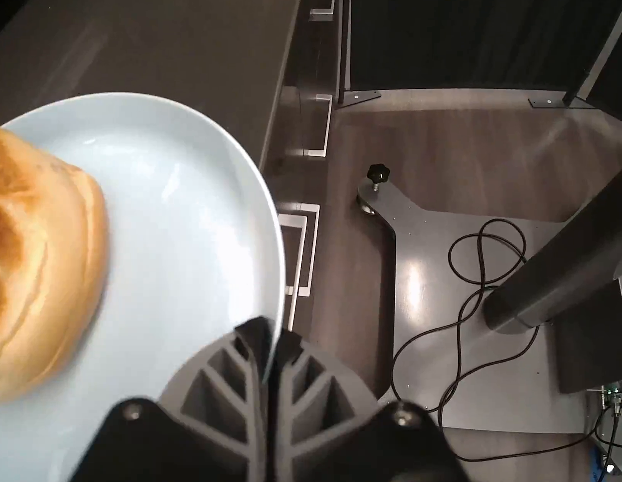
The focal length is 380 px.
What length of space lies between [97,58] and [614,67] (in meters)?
1.519

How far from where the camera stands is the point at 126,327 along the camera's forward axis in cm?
13.9

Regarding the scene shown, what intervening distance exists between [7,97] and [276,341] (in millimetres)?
227

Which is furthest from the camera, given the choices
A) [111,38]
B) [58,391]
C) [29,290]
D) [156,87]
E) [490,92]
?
[490,92]

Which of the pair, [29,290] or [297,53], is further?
[297,53]

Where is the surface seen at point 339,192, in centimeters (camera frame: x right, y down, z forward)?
(9.1, -14.8, 114.8)

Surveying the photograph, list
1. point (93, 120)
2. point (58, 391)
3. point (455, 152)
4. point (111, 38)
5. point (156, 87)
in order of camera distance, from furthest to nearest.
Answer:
point (455, 152) > point (111, 38) > point (156, 87) > point (93, 120) > point (58, 391)

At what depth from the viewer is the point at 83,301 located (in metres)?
0.123

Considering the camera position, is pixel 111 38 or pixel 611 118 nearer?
pixel 111 38

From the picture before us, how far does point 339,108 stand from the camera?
51.76 inches

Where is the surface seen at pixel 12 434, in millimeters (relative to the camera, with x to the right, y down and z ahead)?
(-113, 75, 117)

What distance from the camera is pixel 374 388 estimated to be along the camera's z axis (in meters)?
0.891

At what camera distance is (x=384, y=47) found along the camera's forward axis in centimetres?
114.9

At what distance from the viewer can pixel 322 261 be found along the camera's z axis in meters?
1.050

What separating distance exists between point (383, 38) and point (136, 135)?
3.781 ft

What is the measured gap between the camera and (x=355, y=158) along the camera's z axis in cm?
120.6

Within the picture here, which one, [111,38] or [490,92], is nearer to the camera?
[111,38]

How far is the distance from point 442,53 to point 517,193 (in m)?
0.495

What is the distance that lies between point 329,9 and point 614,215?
0.451 m

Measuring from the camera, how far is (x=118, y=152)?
6.45 inches

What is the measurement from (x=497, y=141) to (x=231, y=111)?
126.9 centimetres

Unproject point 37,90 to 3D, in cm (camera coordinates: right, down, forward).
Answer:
(-16.3, -9.1, 19.3)

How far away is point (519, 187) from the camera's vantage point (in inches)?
45.04
